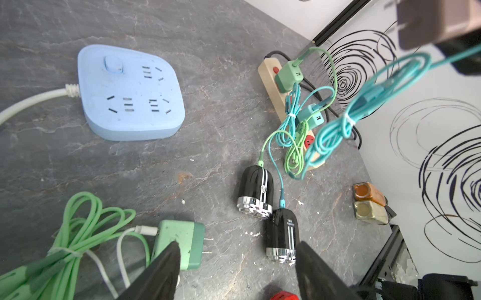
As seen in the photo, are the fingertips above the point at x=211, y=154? no
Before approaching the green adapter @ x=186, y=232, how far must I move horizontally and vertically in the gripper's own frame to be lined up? left 5.4 cm / down 6.0 cm
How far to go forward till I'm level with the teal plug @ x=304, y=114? 25.5 cm
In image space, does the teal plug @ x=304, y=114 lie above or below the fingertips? above
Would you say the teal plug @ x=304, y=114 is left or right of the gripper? right
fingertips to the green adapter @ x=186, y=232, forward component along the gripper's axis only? 5.7 cm
